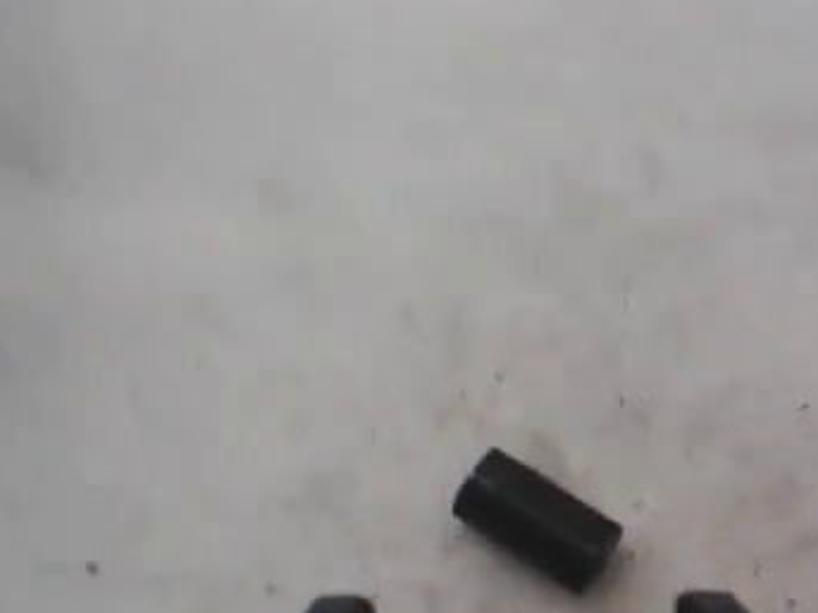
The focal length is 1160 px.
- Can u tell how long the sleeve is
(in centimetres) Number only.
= 3.8
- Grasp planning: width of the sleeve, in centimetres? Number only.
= 1.9
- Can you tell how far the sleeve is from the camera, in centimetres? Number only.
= 26.0
